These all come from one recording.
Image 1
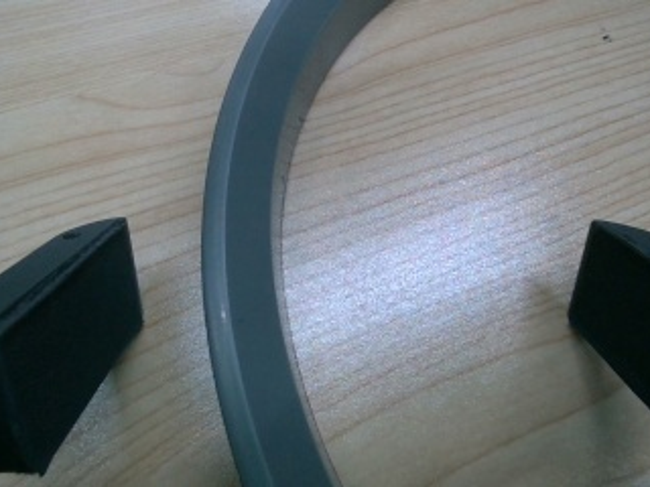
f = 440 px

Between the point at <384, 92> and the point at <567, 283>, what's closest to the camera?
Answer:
point at <567, 283>
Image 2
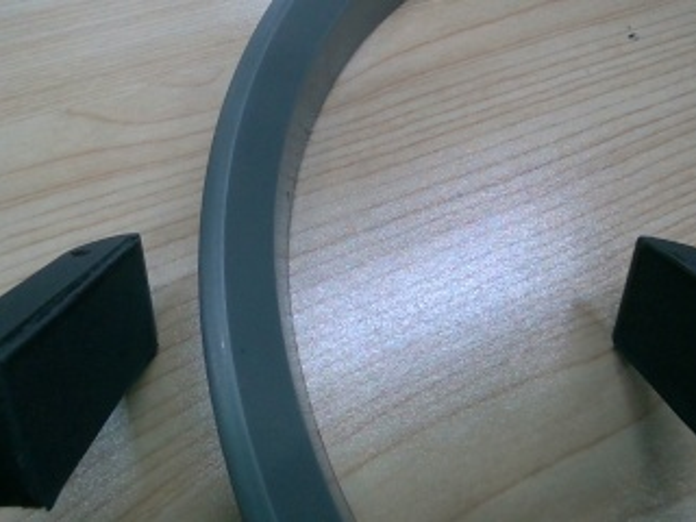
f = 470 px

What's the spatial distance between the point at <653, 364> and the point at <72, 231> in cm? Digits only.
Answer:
12
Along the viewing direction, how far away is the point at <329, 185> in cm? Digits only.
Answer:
11
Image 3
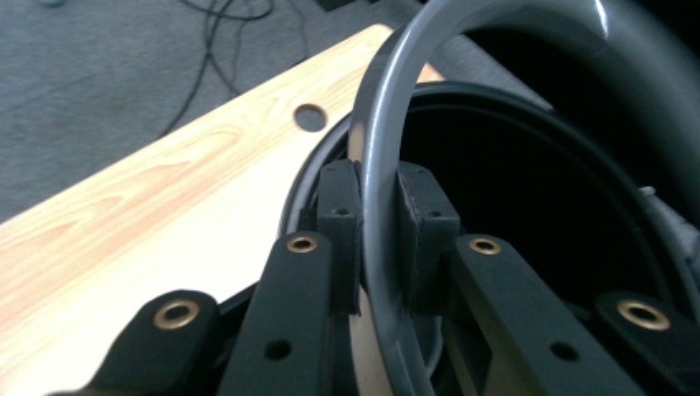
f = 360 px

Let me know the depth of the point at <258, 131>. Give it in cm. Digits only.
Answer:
49
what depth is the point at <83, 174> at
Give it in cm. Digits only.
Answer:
101
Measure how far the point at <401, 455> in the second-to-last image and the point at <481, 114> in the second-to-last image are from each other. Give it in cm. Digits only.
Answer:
8
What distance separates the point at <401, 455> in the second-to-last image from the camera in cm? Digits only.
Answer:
9
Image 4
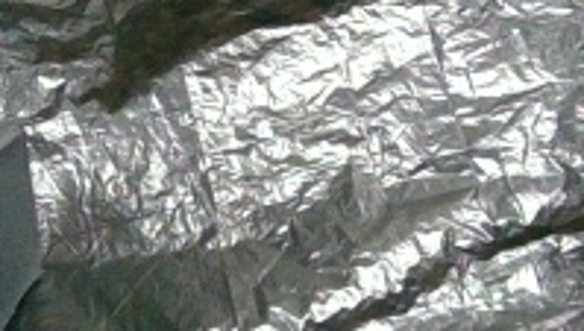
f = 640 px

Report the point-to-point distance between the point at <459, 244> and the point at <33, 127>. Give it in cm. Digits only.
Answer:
8
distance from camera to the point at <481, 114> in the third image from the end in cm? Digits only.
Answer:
12
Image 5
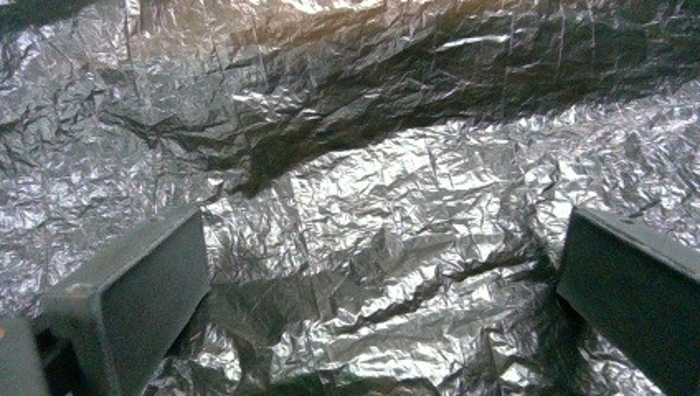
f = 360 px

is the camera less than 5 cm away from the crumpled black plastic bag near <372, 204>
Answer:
no
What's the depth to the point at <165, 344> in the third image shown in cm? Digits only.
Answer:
5
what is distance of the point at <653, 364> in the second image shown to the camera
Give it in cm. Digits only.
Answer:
8
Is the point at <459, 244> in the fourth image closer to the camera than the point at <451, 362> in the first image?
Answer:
no
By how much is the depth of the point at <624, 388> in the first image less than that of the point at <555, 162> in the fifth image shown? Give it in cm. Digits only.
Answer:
4
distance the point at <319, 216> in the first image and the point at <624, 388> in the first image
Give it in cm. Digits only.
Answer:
7
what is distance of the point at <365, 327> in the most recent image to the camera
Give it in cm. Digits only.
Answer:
11
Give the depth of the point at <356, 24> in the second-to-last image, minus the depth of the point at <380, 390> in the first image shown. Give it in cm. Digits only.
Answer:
4
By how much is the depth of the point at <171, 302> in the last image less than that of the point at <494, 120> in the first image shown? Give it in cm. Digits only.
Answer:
4
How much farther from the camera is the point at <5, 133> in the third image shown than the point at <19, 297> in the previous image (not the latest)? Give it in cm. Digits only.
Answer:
91
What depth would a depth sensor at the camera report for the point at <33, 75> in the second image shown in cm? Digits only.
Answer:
12
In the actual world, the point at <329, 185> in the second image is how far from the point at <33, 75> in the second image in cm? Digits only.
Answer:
8
